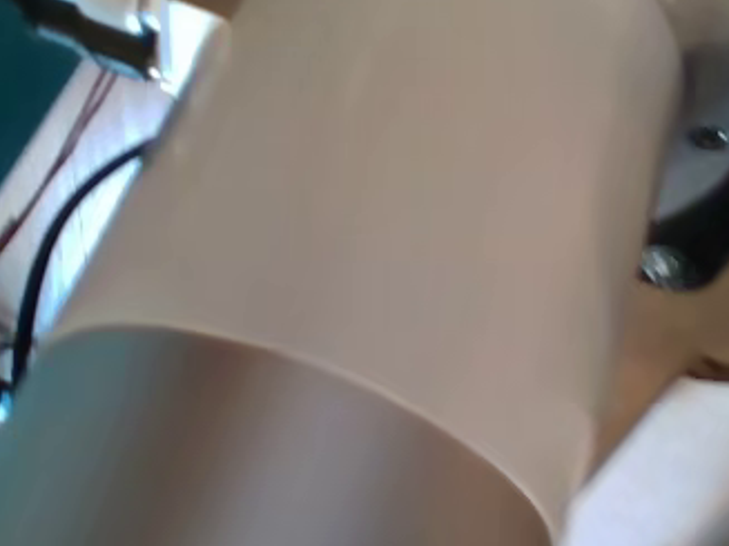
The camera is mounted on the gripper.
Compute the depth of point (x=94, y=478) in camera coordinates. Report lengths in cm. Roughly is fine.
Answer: I'd say 18 centimeters.
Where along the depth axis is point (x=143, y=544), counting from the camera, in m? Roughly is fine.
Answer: Looks like 0.17 meters.
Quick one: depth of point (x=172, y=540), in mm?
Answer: Looks like 173 millimeters.
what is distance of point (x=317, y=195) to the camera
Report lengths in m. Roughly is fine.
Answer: Roughly 0.20 meters from the viewpoint.
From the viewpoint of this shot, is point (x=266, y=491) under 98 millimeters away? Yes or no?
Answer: no
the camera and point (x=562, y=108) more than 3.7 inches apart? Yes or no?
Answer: yes
